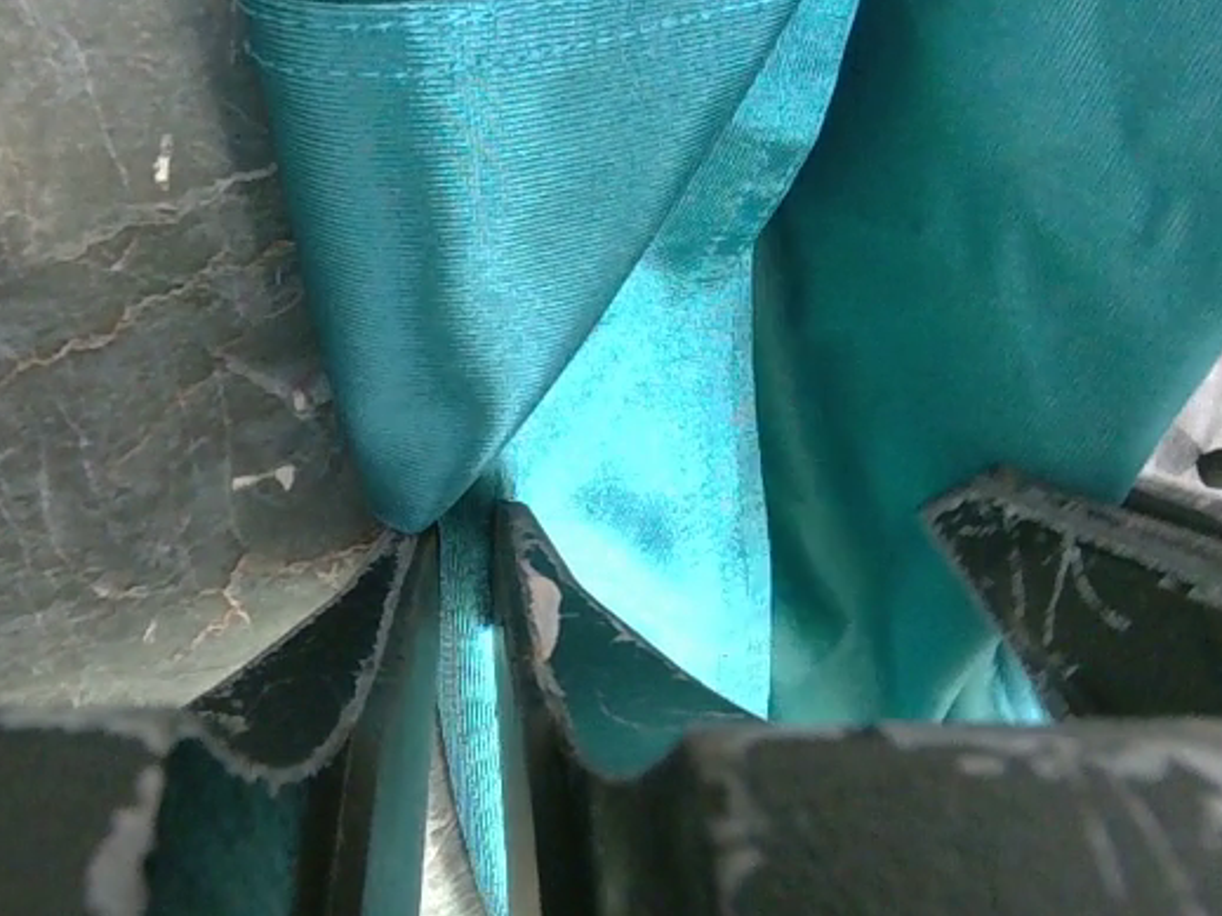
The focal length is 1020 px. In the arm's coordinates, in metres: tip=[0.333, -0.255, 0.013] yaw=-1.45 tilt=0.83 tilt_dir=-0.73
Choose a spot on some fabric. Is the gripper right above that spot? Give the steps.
Fabric: at (827, 144)
Where the gripper would land: (434, 513)
Gap right in the picture ≈ 0.054 m
Gap up in the picture ≈ 0.053 m
Picture right, in the arm's axes = (cos(yaw), sin(yaw)) = (cos(-1.45), sin(-1.45)) = (0.121, -0.993)
Picture up, in the arm's axes = (-sin(yaw), cos(yaw)) = (0.993, 0.121)
Move = gap right × picture right + gap up × picture up = 0.054 × (0.121, -0.993) + 0.053 × (0.993, 0.121) = (0.059, -0.047) m
New position = tip + move = (0.333, -0.255) + (0.059, -0.047) = (0.392, -0.302) m
Length of the move = √(0.059² + (-0.047)²) = 0.075 m
Lined up (within 0.02 m)? 0.075 ≥ 0.02, so no
